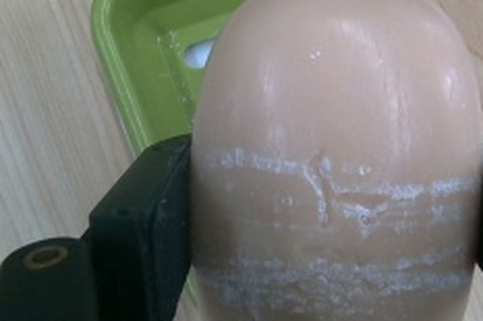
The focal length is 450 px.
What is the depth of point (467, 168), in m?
0.083
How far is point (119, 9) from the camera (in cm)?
15.0
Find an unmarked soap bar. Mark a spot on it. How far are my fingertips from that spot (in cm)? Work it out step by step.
Where the fingertips would meet: pixel (339, 179), depth ≈ 11.2 cm
Unmarked soap bar: pixel (336, 143), depth ≈ 7.5 cm
Ahead = object depth − fingertip depth = 7.5 − 11.2 = -3.7 cm
Right of the fingertips ≈ -0.3 cm
Down from the fingertips ≈ -0.8 cm
Total distance = √(ahead² + right² + down²) = √((-3.7)² + (-0.3)² + (-0.8)²) = 3.8 cm
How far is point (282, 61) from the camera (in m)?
0.076
